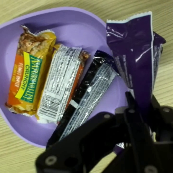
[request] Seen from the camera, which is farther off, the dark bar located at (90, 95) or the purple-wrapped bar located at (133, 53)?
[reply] The dark bar, I'd say.
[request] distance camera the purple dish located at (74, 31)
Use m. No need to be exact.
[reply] 0.24 meters from the camera.
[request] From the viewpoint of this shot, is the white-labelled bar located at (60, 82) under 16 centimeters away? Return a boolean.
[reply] False
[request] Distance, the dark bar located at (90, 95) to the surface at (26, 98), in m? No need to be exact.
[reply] Straight line: 0.08 meters.
